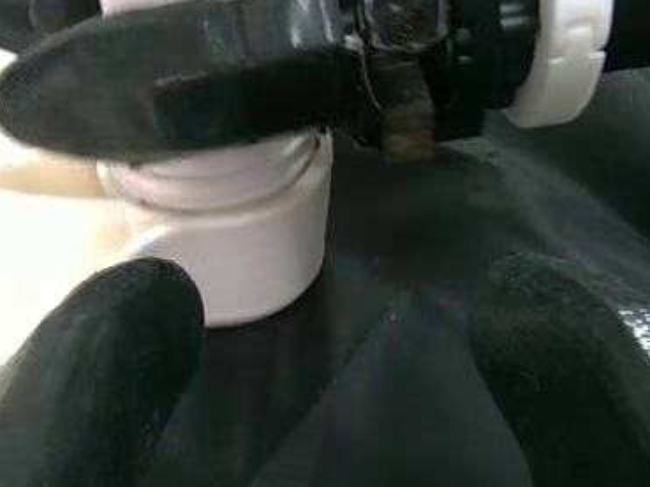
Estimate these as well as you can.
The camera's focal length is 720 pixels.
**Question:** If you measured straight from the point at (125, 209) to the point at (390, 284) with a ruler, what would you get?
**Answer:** about 2.6 inches

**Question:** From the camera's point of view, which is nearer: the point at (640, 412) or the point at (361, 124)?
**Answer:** the point at (640, 412)

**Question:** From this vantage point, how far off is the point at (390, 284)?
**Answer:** about 6.7 inches

